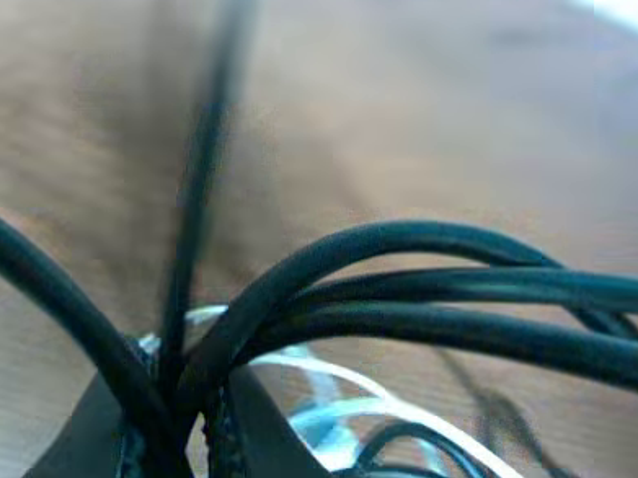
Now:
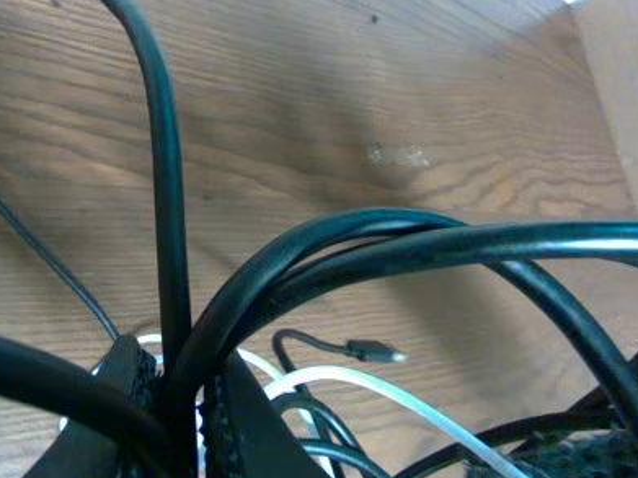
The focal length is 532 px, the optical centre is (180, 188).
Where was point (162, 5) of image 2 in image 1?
[464, 143]
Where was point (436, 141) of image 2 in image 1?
out of view
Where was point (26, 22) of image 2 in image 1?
[324, 149]
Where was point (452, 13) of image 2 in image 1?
out of view
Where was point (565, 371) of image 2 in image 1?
out of view
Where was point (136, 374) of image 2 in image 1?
on the gripper
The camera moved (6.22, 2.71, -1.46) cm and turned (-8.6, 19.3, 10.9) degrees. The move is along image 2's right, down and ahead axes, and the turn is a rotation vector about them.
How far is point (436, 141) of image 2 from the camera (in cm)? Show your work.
Same point in image 1: out of view, so can't triangulate
Estimated depth ≈ 52.0 cm
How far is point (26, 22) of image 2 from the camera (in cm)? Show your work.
Same point in image 1: (324, 149)
Lens distortion: small
With the camera's turn undone = (324, 149) rotated by (8.6, -19.3, -10.9) degrees = (126, 60)
Disparity in x = 126 − 26 = 100 px
Pixels from centre = 126 − 180 = -54 px
Depth = (focal length × move right − pixels from centre × move ahead) / disparity = (532 × 6.22 − (-54) × (-1.46)) / 100 = (3309.04 − 78.84) / 100 = 3230.2 / 100 = 32.3 cm
